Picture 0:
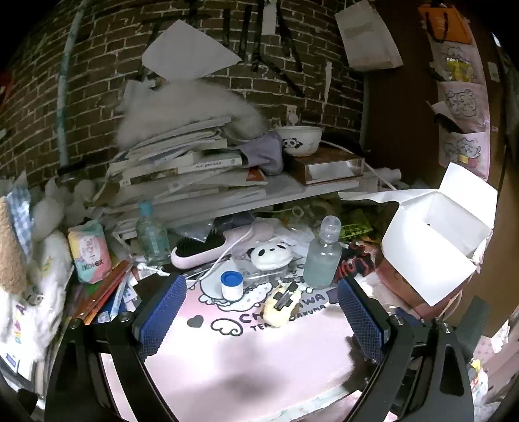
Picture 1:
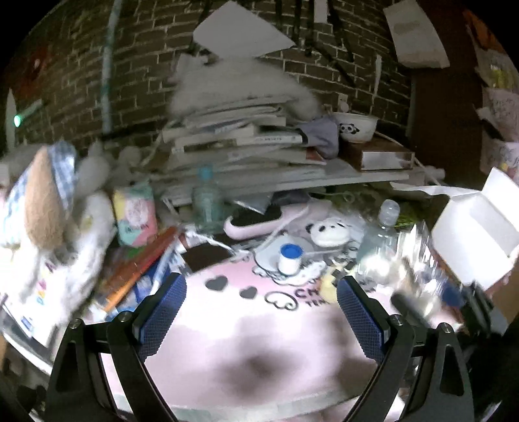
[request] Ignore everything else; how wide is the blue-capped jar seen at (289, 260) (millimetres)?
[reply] 29mm
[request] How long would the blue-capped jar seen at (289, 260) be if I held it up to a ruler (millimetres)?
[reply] 43mm
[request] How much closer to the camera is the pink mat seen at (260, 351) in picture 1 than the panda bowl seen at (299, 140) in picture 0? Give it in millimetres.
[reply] 217mm
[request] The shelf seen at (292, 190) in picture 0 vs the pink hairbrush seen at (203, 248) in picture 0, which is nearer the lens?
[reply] the pink hairbrush
